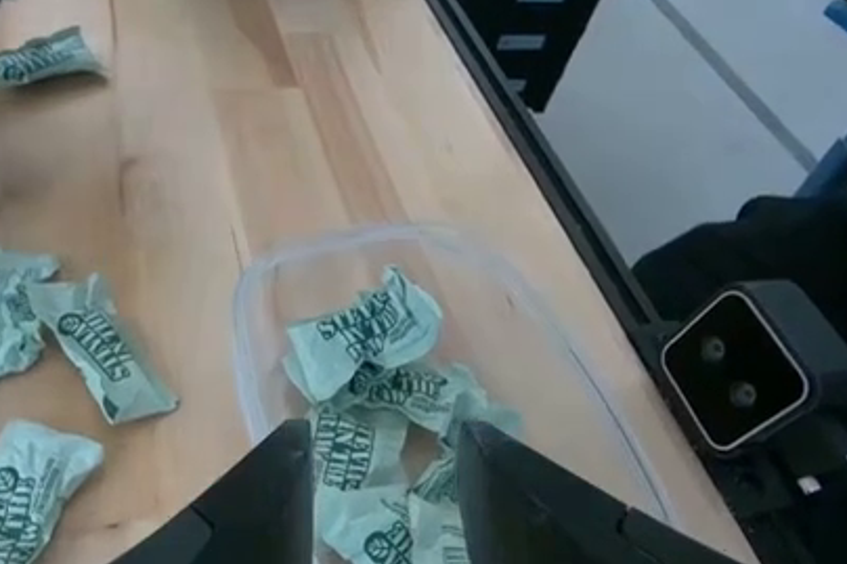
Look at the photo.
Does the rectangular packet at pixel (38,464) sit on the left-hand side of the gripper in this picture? Yes
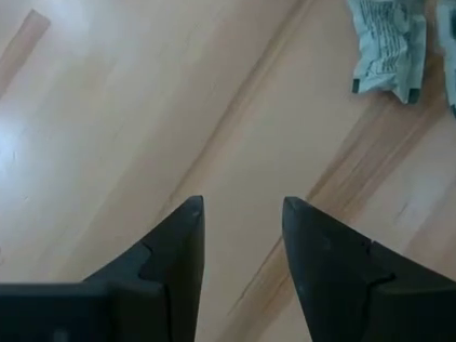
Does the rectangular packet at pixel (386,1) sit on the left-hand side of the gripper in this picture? No
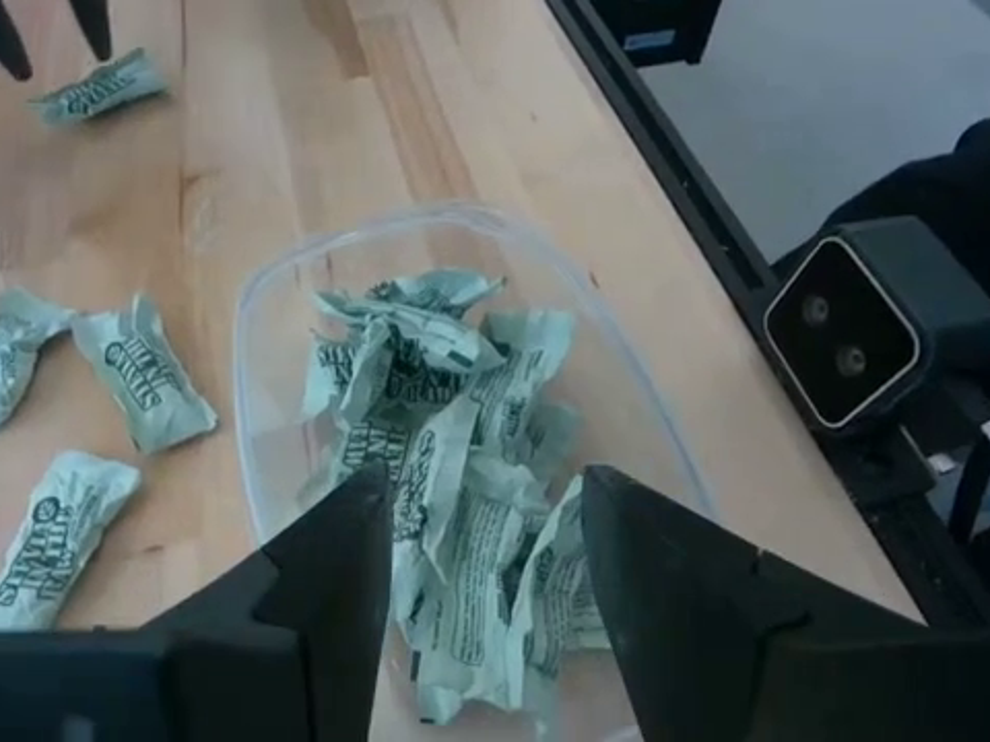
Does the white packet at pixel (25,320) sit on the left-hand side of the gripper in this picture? Yes
